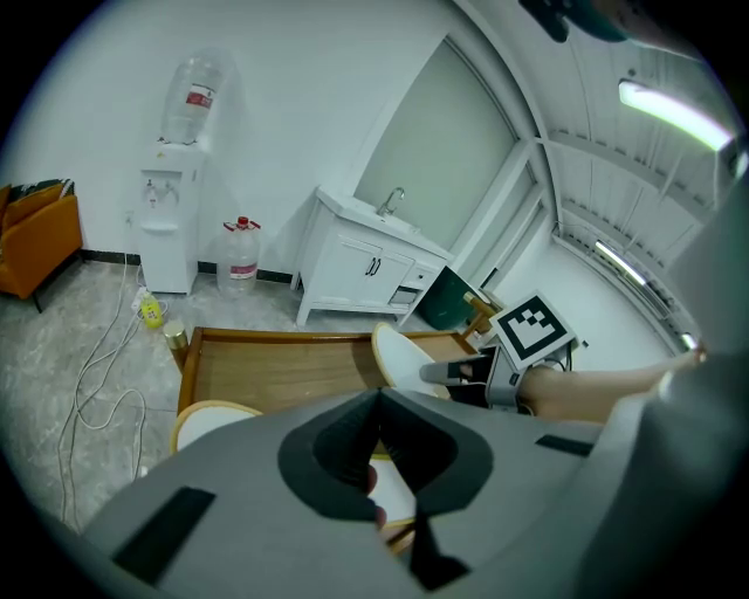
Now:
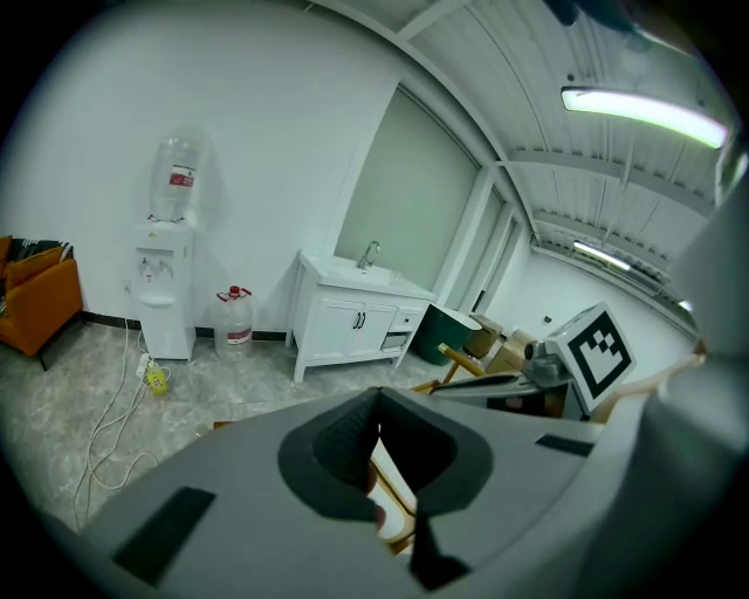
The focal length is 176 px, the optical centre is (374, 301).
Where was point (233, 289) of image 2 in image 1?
[241, 220]
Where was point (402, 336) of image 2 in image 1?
[412, 293]
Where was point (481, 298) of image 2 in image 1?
[492, 276]
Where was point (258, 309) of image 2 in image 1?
[265, 245]
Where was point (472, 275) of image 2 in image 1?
[489, 249]
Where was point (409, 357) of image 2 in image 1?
[414, 318]
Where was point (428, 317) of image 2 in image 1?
[441, 280]
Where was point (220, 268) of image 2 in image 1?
[230, 199]
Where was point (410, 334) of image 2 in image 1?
[420, 292]
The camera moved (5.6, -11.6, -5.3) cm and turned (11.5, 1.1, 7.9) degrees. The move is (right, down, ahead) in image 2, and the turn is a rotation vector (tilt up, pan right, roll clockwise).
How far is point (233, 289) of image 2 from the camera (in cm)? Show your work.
Match in image 1: (241, 220)
Lens distortion: too large to triangulate
Estimated depth ≈ 96.2 cm
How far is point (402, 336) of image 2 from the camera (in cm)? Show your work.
Match in image 1: (412, 293)
Lens distortion: small
With the camera's turn undone = (412, 293) rotated by (-11.5, -1.1, -7.9) degrees = (410, 323)
Parallax in y = 323 - 336 = -13 px
Pixels from centre = 323 - 301 = 22 px
Depth = (focal length · move down - pixels from centre · move ahead) / parallax = (176 · (-11.6) - 22 · (-5.3)) / (-13) = (-2041.6 - (-116.6)) / (-13) = -1925 / (-13) = 148.1 cm
